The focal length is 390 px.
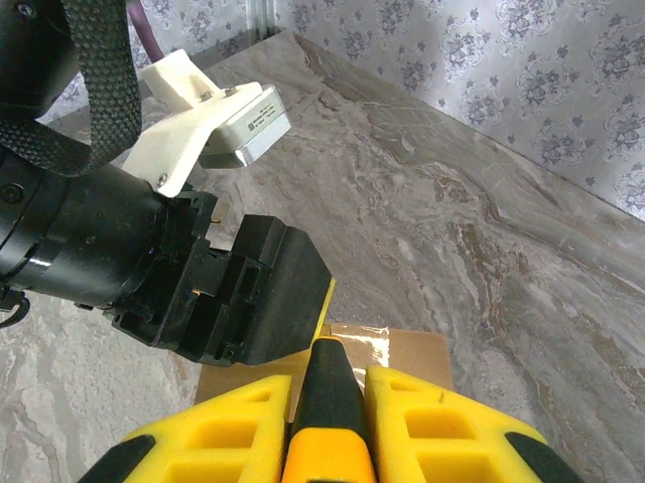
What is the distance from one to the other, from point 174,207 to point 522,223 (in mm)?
450

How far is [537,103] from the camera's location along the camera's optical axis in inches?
19.92

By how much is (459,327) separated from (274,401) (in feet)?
1.198

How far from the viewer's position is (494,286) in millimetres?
435

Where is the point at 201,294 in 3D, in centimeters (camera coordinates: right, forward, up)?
(-4.9, 15.6, -2.1)

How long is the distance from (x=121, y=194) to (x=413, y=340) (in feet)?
0.521

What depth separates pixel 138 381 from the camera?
1.153 ft

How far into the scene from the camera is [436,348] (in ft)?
0.696

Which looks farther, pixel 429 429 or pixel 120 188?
pixel 120 188

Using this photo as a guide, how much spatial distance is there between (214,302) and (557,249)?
45.4cm

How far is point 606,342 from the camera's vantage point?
0.405m

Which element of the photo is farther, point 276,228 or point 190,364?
point 190,364

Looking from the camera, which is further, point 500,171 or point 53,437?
point 500,171

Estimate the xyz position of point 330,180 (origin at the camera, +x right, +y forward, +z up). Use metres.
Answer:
(0.008, 0.508, 0.079)

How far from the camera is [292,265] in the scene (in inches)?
6.53

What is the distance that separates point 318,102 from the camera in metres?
0.599

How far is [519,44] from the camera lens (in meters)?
0.479

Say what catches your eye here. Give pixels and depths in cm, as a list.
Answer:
- black-and-yellow utility knife (327, 401): 7.5 cm
